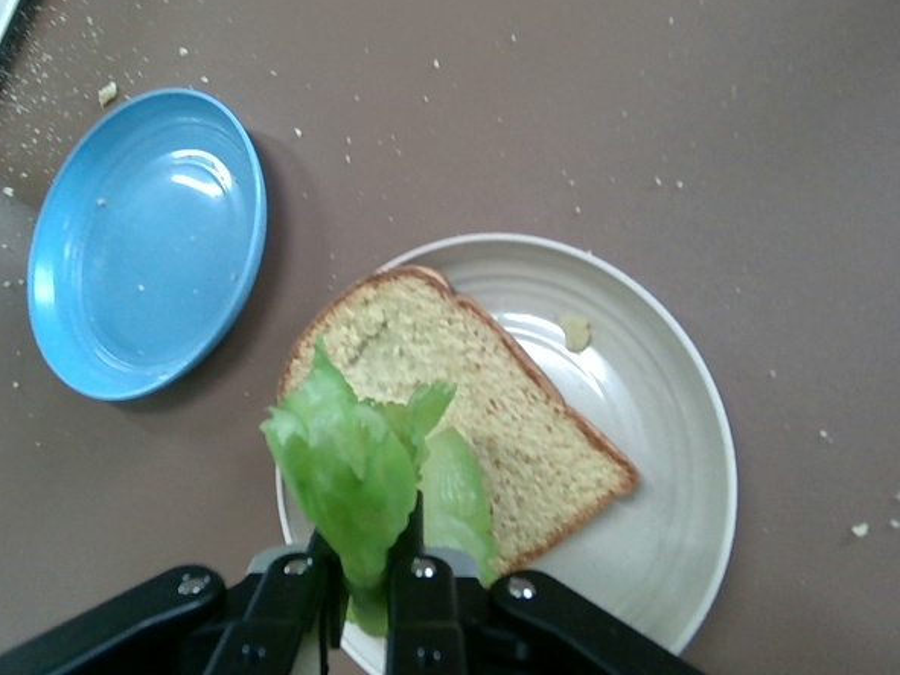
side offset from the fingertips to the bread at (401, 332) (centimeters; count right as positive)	0.5
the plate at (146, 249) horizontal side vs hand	left
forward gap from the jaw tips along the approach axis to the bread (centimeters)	10.5
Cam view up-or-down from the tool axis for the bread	up
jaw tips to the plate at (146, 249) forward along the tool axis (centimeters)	23.9
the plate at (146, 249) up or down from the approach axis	up
